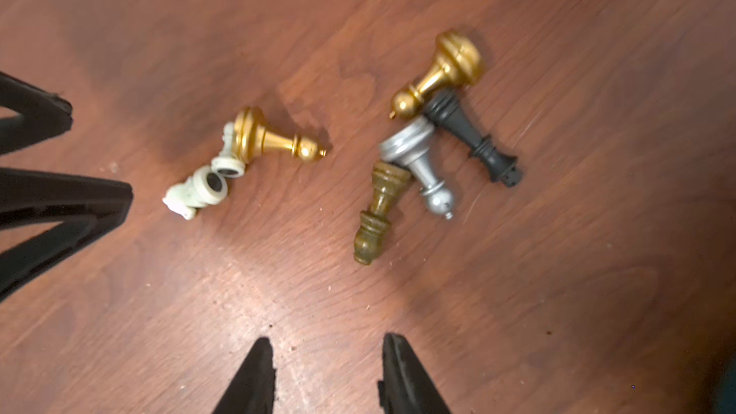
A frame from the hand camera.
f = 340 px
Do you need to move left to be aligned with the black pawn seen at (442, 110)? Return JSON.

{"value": false}

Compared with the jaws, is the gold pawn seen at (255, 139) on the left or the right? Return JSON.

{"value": "left"}

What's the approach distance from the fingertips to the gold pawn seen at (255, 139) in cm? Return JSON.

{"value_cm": 8.0}

